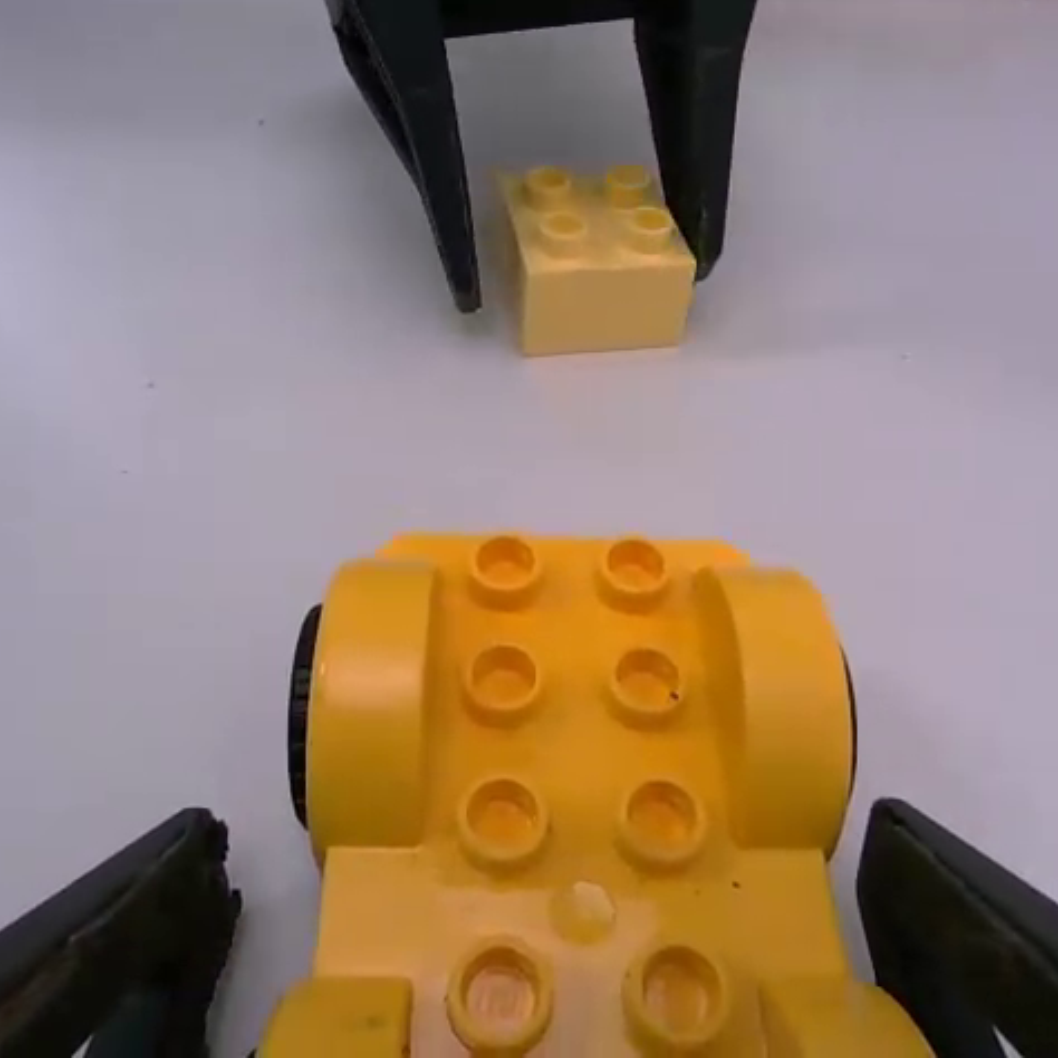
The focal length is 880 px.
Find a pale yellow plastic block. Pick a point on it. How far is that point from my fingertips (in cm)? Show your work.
Where the fingertips would meet: pixel (544, 853), depth ≈ 9.5 cm
Pale yellow plastic block: pixel (603, 255), depth ≈ 16.2 cm
Forward = object depth − fingertip depth = 16.2 − 9.5 = 6.7 cm
Right of the fingertips ≈ 1.1 cm
Down from the fingertips ≈ -8.6 cm
Straight-line distance = √(forward² + right² + down²) = √(6.7² + 1.1² + (-8.6)²) = 11.0 cm
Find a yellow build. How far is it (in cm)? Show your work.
Position in the image: (583, 744)
Opposite edges: (309, 796), (847, 796)
Size in pixels = 847 − 309 = 538 px
Physical size ≈ 5.1 cm
Depth = focal length × physical size ÷ size in pixels = 880 × 5.1 ÷ 538 = 8.3 cm
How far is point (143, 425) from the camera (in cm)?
15.6
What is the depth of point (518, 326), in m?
0.17
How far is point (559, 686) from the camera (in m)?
0.09
